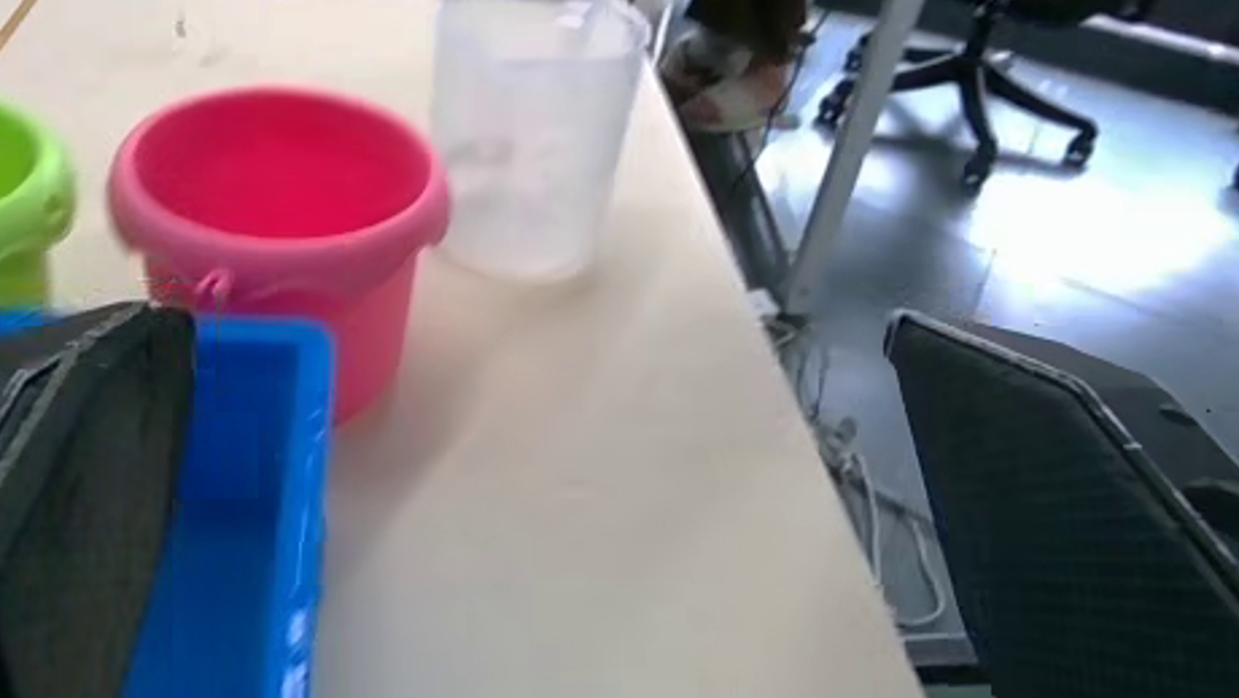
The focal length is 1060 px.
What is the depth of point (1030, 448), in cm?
7.9
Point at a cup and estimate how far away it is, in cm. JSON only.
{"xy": [507, 141], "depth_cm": 43.0}
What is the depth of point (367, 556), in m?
0.327
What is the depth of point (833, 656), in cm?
32.0
